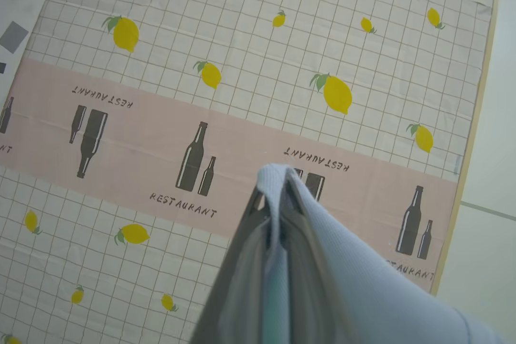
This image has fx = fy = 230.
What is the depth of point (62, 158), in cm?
58.6
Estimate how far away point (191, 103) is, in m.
0.602
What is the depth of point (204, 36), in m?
0.611
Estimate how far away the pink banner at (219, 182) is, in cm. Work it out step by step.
True size ≈ 29.8 cm
Opposite edges: (206, 230), (239, 119)
Size in pixels = √((239 - 206)² + (230 - 119)²) = 116 px
Distance from the camera = focal length × true size / size in pixels = 230 × 29.8 / 116 = 59.1 cm
